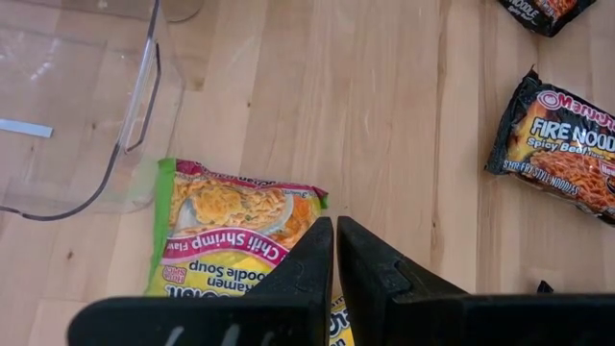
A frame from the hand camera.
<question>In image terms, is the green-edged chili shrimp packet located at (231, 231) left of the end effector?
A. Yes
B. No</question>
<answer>A</answer>
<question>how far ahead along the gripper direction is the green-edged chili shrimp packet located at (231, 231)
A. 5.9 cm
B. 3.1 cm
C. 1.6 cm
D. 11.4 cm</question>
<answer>D</answer>
